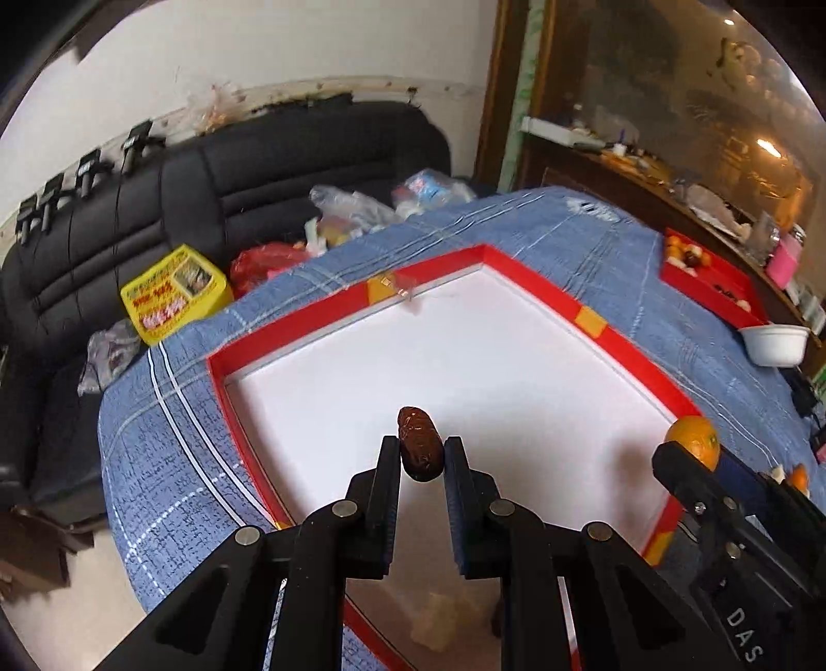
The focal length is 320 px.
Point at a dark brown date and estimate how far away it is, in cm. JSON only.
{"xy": [419, 443], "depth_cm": 11.3}
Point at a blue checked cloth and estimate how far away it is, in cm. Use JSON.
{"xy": [155, 444], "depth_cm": 14.2}
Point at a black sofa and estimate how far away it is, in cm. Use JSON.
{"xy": [217, 176], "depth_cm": 68.7}
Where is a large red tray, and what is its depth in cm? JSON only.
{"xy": [289, 320], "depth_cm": 19.5}
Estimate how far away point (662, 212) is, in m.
0.587
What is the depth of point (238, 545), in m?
0.059
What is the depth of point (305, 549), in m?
0.060
